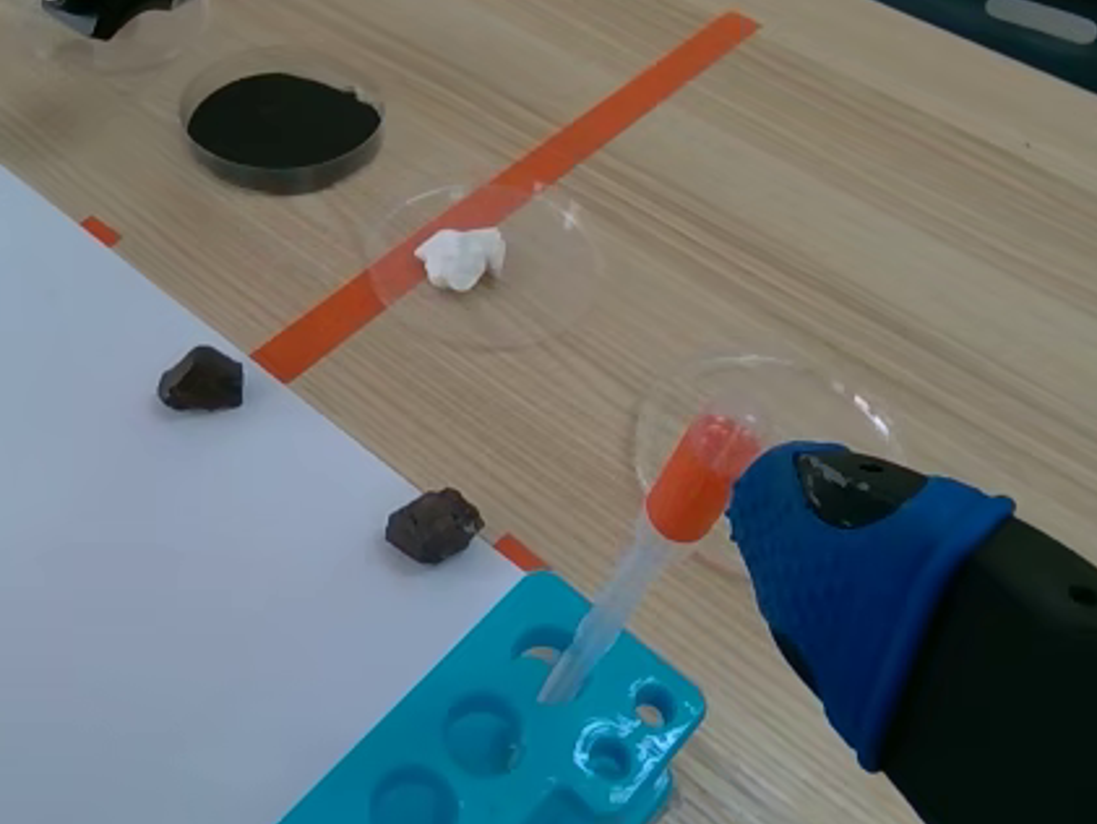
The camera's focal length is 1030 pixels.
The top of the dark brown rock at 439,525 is 19mm above the table.
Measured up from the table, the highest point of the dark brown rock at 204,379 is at 17mm.
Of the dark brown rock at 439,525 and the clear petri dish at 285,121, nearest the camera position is the dark brown rock.
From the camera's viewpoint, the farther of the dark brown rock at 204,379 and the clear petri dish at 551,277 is the clear petri dish.
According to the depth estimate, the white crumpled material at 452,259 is 385mm from the camera.
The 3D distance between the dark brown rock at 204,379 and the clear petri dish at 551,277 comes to 141mm.
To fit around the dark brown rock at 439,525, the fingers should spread 25mm.
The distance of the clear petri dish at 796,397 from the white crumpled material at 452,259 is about 135mm.
